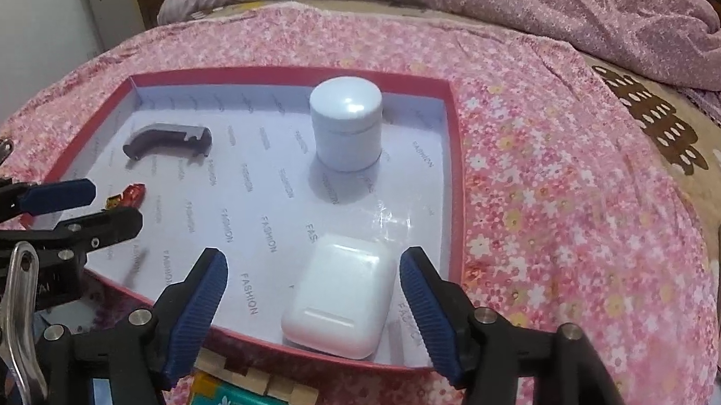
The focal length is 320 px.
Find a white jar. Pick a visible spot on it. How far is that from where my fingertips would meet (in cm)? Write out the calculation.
Where the fingertips would meet: pixel (318, 258), depth ≈ 12.9 cm
White jar: pixel (345, 105), depth ≈ 16.8 cm
Ahead = object depth - fingertip depth = 16.8 - 12.9 = 3.9 cm
Right of the fingertips ≈ 1.5 cm
Down from the fingertips ≈ -7.1 cm
Total distance = √(ahead² + right² + down²) = √(3.9² + 1.5² + (-7.1)²) = 8.2 cm
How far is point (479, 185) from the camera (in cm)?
17.7
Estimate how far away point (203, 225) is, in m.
0.182
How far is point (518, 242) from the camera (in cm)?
14.8
